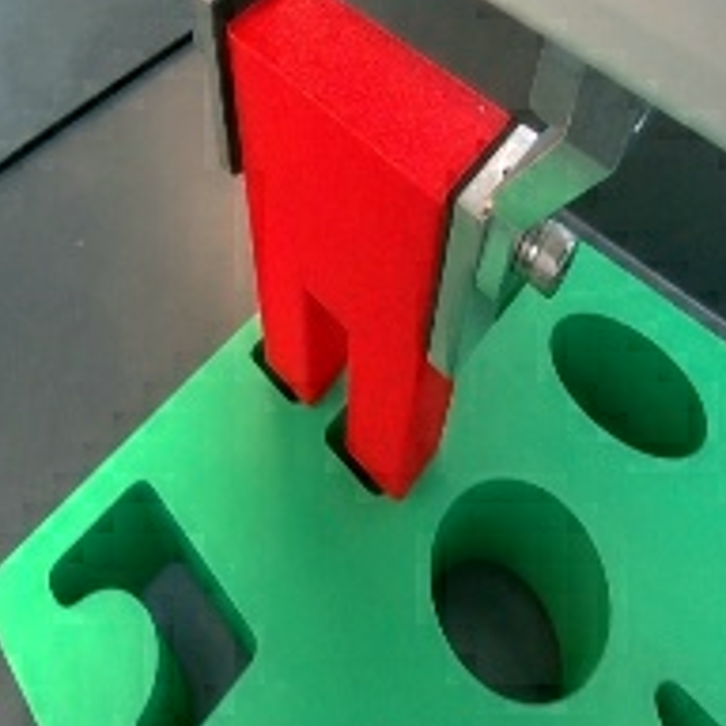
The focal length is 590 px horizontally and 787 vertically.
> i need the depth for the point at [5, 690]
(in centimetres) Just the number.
21.1
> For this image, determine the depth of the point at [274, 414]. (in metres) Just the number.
0.209
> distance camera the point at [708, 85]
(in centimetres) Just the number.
6.7
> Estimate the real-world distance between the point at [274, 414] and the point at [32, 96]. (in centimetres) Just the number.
27.1
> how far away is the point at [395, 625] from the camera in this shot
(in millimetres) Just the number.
177
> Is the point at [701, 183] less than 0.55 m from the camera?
yes
